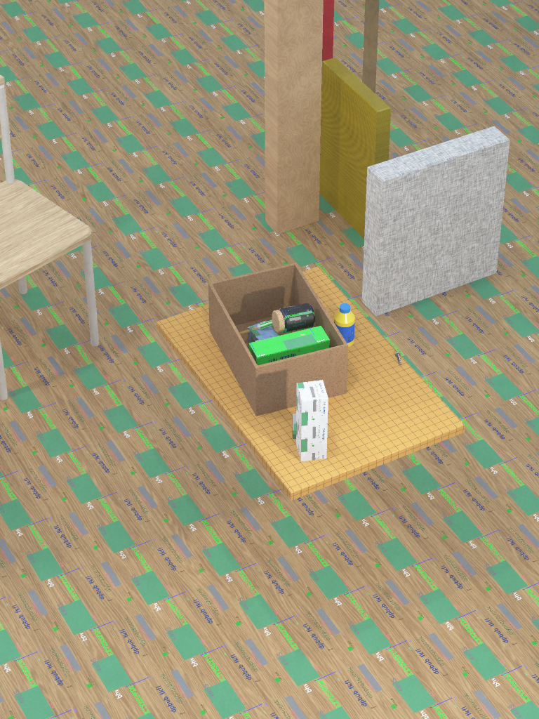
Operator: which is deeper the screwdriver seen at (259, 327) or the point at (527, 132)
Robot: Looks like the point at (527, 132).
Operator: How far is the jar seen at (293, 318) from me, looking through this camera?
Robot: It's 491 centimetres away.
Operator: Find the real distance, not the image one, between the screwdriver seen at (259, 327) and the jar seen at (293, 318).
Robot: Around 12 centimetres, point to point.
